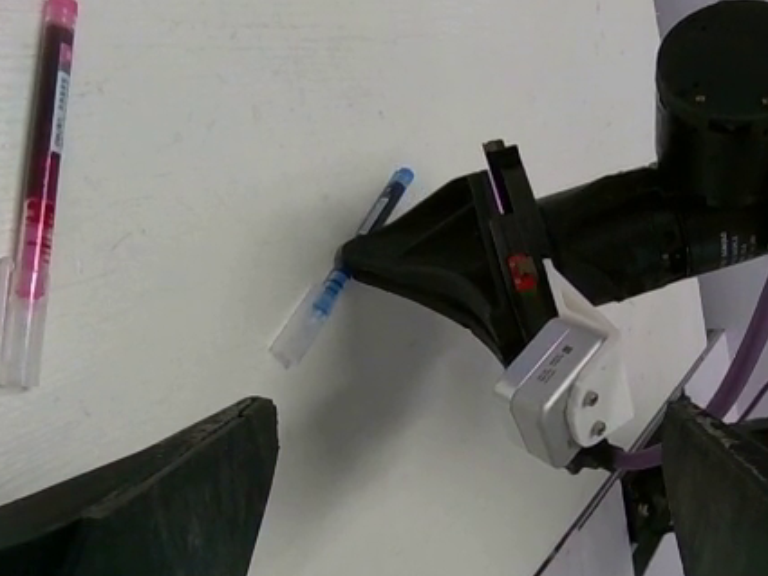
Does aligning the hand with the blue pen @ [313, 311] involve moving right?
No
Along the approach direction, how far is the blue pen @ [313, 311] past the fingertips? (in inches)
6.0 inches
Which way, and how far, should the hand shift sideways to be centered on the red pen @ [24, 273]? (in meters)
0.155 meters to the left
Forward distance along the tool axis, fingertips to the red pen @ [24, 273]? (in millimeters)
86 millimeters
